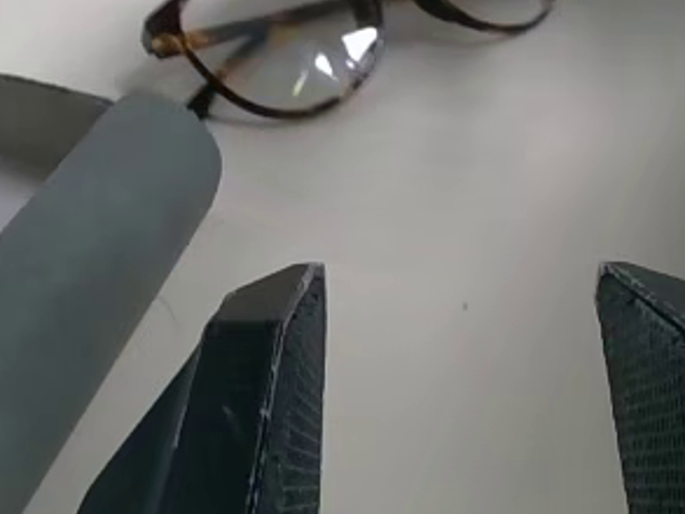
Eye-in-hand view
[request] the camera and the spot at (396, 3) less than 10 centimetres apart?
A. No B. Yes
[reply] A.
